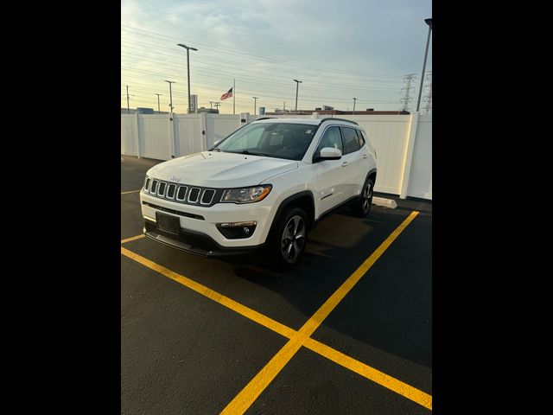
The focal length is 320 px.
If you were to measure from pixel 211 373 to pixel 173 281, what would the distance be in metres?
1.49

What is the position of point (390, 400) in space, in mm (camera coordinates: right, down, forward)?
(742, 1260, 2109)

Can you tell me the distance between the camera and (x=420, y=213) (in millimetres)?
7086

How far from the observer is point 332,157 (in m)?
4.09

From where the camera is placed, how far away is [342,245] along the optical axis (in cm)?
479

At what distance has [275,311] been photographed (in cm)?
306

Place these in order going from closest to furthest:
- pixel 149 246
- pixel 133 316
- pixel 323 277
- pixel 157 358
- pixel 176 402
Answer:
pixel 176 402 → pixel 157 358 → pixel 133 316 → pixel 323 277 → pixel 149 246

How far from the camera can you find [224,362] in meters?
2.39

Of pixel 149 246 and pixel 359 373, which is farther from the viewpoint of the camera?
pixel 149 246

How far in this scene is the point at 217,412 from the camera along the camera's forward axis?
2.00 m

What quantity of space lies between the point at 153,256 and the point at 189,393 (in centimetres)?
239

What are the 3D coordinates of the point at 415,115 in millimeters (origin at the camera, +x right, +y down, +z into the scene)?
(3385, -2246, 7891)

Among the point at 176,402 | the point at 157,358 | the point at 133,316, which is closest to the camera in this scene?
the point at 176,402

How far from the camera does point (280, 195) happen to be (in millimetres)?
3355

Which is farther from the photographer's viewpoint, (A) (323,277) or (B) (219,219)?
(A) (323,277)

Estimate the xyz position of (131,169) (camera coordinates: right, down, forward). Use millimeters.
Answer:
(-5366, -1394, 11984)

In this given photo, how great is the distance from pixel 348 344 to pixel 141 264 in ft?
8.63

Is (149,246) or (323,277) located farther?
(149,246)

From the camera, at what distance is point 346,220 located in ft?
19.9

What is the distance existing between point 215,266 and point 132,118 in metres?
14.9

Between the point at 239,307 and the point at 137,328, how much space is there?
90 centimetres

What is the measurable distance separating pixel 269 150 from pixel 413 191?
548 centimetres

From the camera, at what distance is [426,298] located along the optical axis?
3.41 m
